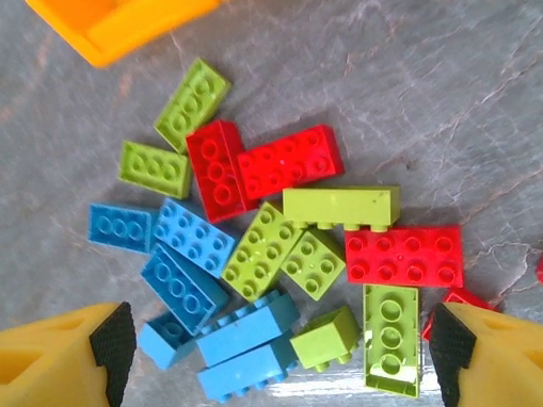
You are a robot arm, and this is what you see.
> Compared with the lime green brick at <389, 306>, which side edge of the frame is the blue brick at <265, 320> closer to, right or left?
[A] right
[B] left
[B]
> Would swinging the camera left bring the lime green brick at <389, 306> closer to the middle of the image?
[A] no
[B] yes
[A]
